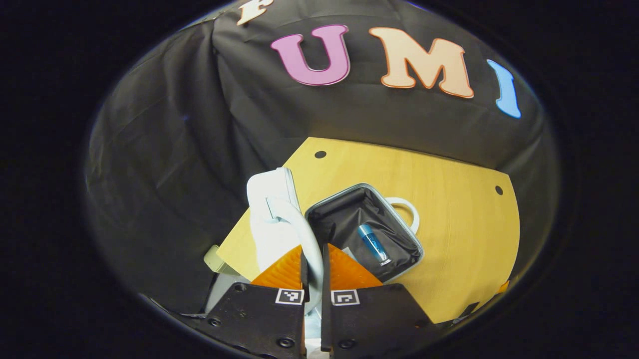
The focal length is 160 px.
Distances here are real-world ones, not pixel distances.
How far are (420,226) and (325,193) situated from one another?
0.335 meters

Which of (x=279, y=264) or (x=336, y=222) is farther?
(x=336, y=222)

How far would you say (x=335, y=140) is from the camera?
0.761 metres

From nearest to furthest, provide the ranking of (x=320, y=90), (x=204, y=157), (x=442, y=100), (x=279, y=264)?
(x=279, y=264), (x=442, y=100), (x=320, y=90), (x=204, y=157)

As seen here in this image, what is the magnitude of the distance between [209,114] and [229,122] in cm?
14.5

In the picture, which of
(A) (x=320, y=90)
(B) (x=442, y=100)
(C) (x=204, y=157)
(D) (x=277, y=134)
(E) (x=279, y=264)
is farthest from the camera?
(D) (x=277, y=134)

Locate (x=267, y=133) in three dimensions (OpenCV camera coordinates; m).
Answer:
(-0.300, -0.323, 0.847)

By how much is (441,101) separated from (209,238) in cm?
140.4

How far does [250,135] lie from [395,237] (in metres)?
0.918

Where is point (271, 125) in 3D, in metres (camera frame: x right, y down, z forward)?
(-0.263, -0.356, 0.796)

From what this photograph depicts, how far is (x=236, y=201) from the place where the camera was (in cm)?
95.8

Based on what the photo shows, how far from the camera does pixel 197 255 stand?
71.8cm

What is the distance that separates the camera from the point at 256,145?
3.023ft

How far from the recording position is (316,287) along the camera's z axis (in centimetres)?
9.9

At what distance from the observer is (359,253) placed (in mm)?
368

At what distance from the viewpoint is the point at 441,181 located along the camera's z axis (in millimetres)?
464

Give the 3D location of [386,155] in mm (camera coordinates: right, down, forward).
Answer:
(277, -126, 613)

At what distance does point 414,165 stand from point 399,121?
0.666 ft

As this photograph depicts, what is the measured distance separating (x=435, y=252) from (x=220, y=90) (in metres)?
1.156

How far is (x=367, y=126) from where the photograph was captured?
58.6cm

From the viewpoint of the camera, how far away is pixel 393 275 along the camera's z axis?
10.78 inches

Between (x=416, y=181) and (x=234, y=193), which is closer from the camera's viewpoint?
(x=416, y=181)
